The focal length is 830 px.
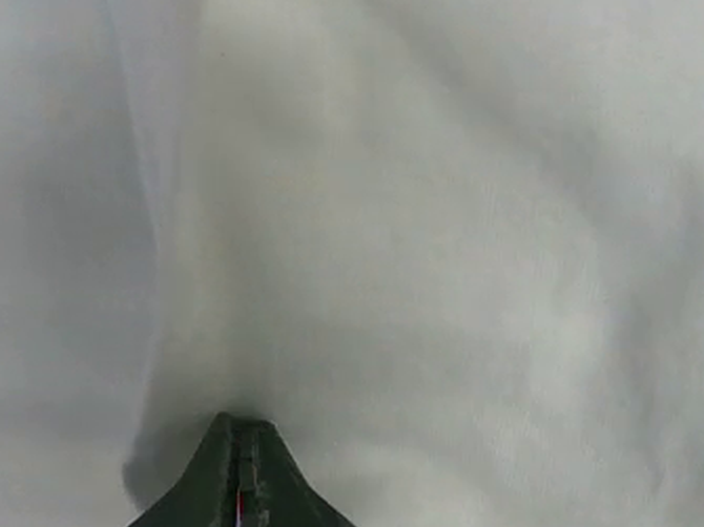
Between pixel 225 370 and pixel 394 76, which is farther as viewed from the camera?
pixel 225 370

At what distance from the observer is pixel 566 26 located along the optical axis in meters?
0.114

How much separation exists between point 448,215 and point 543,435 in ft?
0.153

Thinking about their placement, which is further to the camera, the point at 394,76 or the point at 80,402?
the point at 80,402

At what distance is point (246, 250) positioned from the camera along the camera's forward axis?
12.9cm

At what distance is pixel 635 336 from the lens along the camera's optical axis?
13.9cm

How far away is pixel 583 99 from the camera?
0.120m

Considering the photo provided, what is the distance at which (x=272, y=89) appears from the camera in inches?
4.66

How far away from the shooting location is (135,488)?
0.158 m

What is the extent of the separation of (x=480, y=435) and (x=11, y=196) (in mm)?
90

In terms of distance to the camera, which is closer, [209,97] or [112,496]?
[209,97]

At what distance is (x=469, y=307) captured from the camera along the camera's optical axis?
135mm

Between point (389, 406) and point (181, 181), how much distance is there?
0.052 m

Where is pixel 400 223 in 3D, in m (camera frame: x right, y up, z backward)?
(0.007, 0.006, -0.128)

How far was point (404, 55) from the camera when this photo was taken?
0.385 ft

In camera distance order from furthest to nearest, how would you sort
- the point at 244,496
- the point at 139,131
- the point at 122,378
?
the point at 122,378 > the point at 139,131 > the point at 244,496

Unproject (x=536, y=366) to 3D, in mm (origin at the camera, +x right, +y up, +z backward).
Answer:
(31, -18, -142)

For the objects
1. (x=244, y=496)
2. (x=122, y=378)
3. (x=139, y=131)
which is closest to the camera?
(x=244, y=496)

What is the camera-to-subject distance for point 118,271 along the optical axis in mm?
135

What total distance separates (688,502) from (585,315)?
0.042 meters

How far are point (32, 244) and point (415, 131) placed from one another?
6.5 centimetres

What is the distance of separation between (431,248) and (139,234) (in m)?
0.047

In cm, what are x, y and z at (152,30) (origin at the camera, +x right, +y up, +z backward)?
(-2.8, 3.3, -11.6)
